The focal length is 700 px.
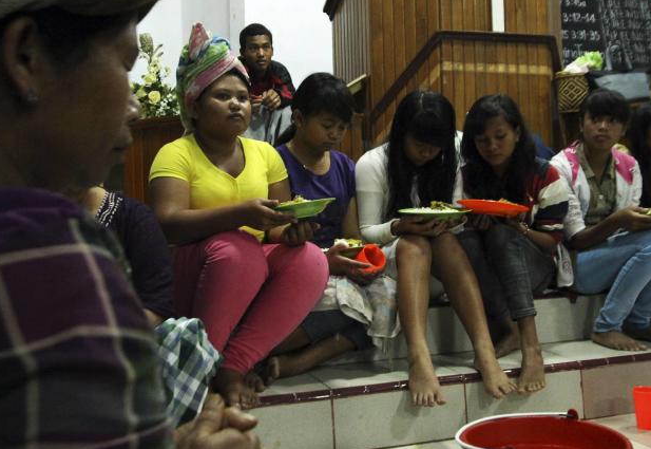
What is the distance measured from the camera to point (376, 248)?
256 centimetres

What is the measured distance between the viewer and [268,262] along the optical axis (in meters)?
2.31

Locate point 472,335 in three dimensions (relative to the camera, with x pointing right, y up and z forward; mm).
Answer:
(522, -394, 2485)

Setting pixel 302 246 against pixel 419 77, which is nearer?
pixel 302 246

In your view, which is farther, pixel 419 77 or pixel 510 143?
pixel 419 77

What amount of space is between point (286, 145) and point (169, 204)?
2.16ft

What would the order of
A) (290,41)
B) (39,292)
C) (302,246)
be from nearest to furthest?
(39,292)
(302,246)
(290,41)

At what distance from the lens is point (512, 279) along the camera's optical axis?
260 centimetres

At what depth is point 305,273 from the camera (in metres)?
2.27

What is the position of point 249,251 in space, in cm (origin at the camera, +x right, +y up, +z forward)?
(-24, -9, 218)

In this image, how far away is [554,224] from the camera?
2.87 meters

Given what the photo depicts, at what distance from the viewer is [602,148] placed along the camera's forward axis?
3.06 m

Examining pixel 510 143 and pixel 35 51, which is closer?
pixel 35 51

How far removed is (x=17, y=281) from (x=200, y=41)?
2.00 metres

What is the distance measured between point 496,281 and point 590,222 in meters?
0.66

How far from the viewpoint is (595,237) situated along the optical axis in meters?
2.93

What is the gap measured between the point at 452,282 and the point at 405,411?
499mm

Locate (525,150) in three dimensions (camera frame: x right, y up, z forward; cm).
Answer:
(80, 29, 278)

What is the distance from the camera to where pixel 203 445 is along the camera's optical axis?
2.37 feet

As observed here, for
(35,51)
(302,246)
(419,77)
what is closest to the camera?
(35,51)

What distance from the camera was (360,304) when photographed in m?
2.48

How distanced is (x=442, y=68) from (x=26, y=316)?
3799 millimetres

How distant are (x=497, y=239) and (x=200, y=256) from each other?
1.14 meters
